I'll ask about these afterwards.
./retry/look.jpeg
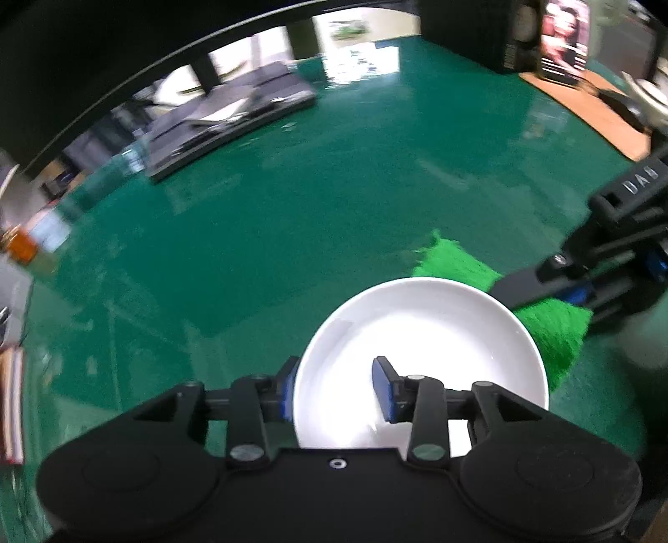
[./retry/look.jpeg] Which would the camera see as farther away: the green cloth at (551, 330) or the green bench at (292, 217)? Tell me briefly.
The green bench, by depth.
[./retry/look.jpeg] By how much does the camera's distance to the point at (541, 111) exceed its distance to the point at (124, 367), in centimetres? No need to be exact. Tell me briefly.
Roughly 6 centimetres.
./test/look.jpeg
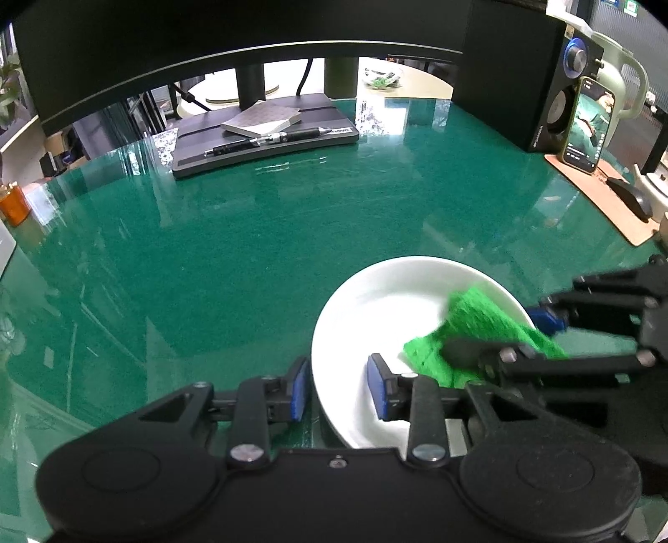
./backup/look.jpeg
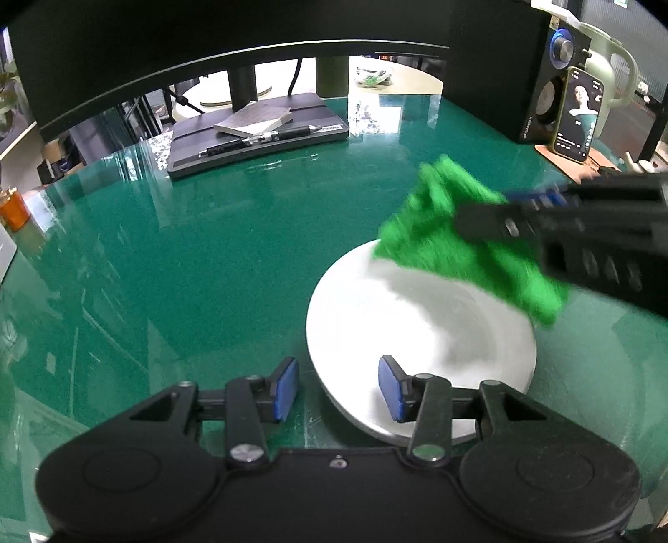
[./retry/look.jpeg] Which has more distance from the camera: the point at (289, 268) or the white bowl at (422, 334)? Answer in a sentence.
I think the point at (289, 268).
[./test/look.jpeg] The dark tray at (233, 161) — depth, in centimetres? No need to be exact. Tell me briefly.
31 centimetres from the camera.
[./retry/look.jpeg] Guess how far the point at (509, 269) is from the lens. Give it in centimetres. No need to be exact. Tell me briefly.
20 centimetres or so.
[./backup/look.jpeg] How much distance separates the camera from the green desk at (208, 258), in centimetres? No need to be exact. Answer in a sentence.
The depth is 24 centimetres.
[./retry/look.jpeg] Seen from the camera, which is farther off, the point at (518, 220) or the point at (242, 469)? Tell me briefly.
The point at (518, 220), I'd say.
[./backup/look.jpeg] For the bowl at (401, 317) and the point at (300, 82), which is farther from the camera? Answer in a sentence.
That's the point at (300, 82).
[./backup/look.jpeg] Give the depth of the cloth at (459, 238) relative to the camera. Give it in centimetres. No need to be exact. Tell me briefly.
Maybe 15 centimetres.
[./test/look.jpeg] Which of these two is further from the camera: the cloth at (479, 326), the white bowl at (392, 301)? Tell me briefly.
The white bowl, I'd say.
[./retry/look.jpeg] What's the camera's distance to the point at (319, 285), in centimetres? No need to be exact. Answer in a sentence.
It's 21 centimetres away.
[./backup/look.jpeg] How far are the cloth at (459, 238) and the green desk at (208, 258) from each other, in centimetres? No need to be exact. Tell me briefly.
Estimated: 19 centimetres.
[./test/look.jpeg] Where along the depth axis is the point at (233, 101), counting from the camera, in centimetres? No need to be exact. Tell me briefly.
Looks like 59 centimetres.
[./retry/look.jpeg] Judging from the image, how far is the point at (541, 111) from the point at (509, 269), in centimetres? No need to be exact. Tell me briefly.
Around 26 centimetres.
